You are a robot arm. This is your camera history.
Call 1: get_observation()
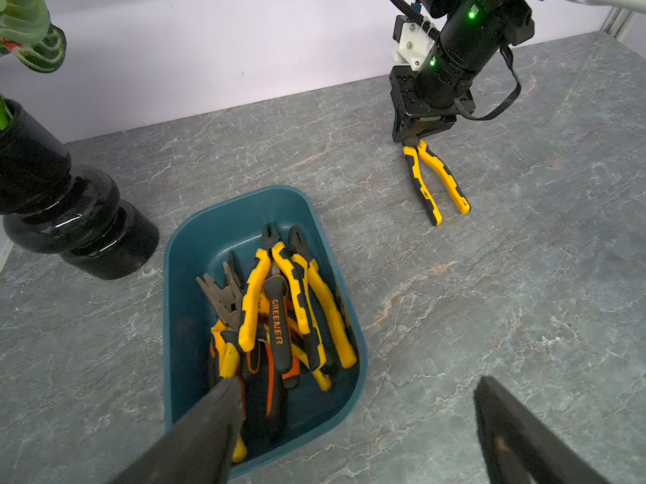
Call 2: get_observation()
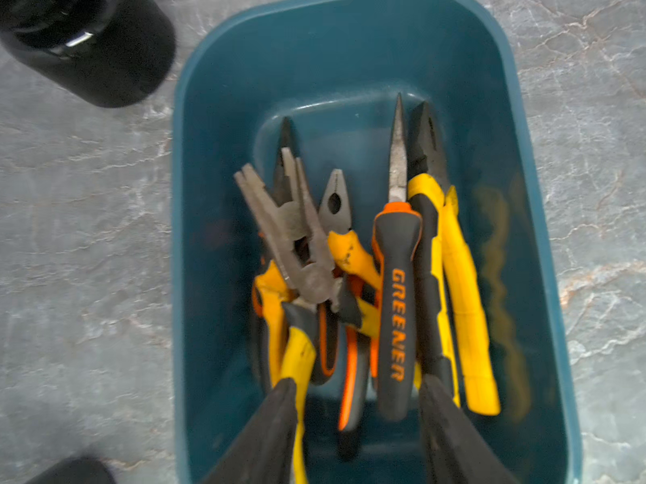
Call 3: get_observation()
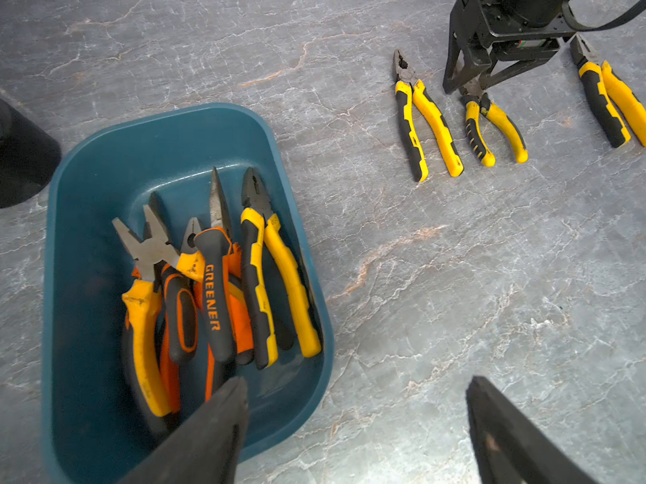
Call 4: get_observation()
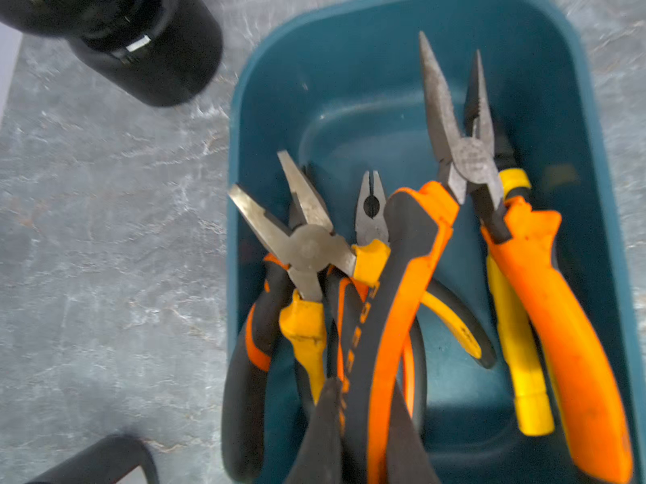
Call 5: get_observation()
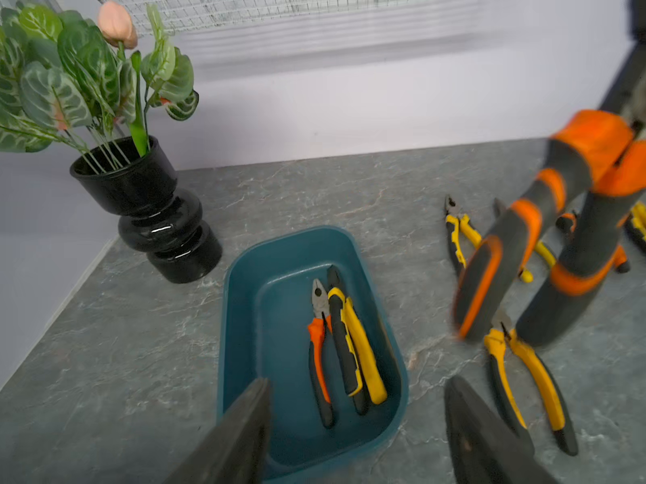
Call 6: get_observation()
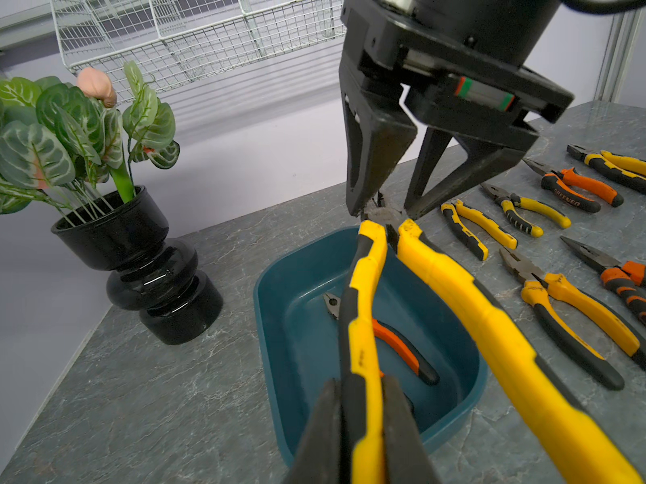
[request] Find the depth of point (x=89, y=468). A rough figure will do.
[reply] Approximately 0.30 meters.
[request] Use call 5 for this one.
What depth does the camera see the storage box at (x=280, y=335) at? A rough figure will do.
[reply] It's roughly 0.35 meters from the lens.
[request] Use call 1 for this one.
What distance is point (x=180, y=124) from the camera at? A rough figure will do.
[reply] It's roughly 0.55 meters from the lens.
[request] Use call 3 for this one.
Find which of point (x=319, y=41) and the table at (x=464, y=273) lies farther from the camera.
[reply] Point (x=319, y=41).
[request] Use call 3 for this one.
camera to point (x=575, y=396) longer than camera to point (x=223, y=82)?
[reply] No.
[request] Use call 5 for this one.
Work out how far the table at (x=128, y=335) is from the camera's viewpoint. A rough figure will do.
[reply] Around 0.40 meters.
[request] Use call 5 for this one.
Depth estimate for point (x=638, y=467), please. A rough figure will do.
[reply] It's 0.21 meters away.
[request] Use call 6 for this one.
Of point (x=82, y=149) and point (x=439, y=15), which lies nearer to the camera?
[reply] Going with point (x=439, y=15).
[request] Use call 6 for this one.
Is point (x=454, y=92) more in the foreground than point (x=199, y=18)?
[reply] Yes.
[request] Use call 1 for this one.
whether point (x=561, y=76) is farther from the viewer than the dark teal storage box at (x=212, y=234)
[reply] Yes.
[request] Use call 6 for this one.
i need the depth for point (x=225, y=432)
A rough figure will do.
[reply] About 0.28 meters.
